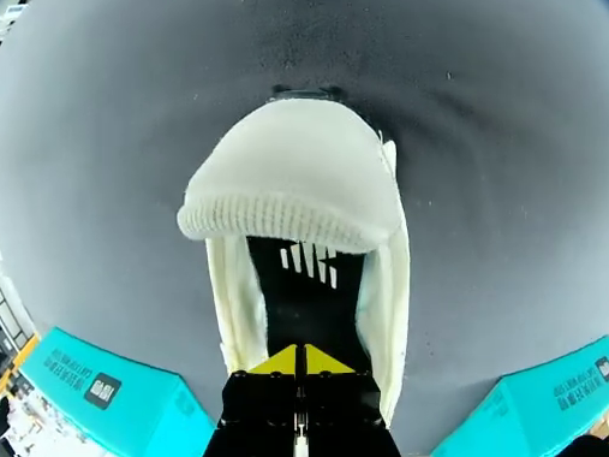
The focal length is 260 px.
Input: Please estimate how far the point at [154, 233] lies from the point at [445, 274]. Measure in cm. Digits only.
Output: 23.1
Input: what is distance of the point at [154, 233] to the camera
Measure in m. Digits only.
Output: 0.181
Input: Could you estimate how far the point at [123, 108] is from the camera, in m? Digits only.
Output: 0.144
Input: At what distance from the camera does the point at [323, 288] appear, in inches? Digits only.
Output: 5.5
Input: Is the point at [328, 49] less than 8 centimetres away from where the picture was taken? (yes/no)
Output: no
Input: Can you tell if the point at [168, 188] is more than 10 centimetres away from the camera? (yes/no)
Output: yes
